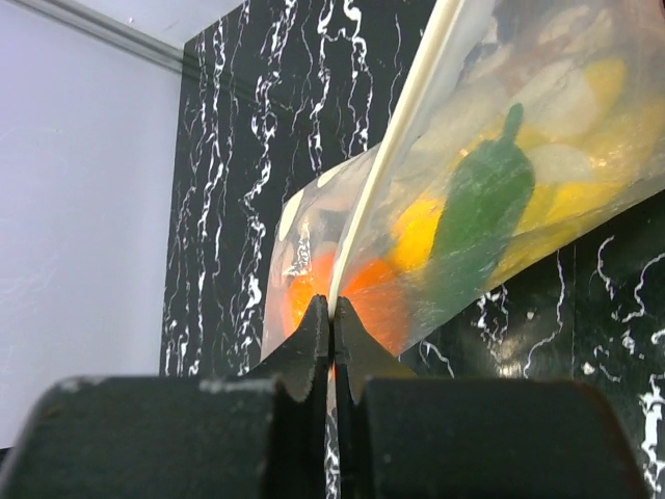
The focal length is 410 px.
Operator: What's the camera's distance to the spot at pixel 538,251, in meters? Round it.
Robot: 0.24 m.
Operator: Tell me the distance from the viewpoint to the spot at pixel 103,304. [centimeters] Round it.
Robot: 63 cm.
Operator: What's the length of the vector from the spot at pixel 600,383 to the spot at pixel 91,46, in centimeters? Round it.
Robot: 77 cm.
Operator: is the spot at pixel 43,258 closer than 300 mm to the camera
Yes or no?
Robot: No.
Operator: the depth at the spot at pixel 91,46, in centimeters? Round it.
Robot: 62 cm.
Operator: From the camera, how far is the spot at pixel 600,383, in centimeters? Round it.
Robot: 26 cm.
